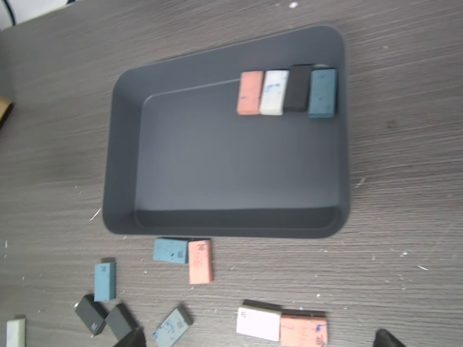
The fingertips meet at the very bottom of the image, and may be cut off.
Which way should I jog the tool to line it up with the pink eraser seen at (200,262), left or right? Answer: To reach the pink eraser seen at (200,262), the hand has to go left.
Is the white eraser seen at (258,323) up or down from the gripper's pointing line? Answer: In gripper coordinates, the vertical direction toward the white eraser seen at (258,323) is down.
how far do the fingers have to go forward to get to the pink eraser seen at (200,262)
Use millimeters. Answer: The approach depth from the fingertips to the pink eraser seen at (200,262) is about 145 mm.
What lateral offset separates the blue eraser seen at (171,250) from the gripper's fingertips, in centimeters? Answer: For the fingers to line up with the blue eraser seen at (171,250), the hand should shift 11.3 cm left.
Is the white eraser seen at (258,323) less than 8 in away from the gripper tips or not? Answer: Yes.
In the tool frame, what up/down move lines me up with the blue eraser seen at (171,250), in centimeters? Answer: The gripper's vertical error to the blue eraser seen at (171,250), expressed in its own frame, is 7.8 cm down.
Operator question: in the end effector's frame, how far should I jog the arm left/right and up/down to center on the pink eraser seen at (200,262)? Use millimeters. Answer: The sideways and vertical offset from the gripper's axis to the pink eraser seen at (200,262) is 75 mm left and 82 mm down.
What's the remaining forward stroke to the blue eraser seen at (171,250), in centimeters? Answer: Counting only the direction the gripper points, the blue eraser seen at (171,250) is ahead of the jaw tips by 16.1 cm.
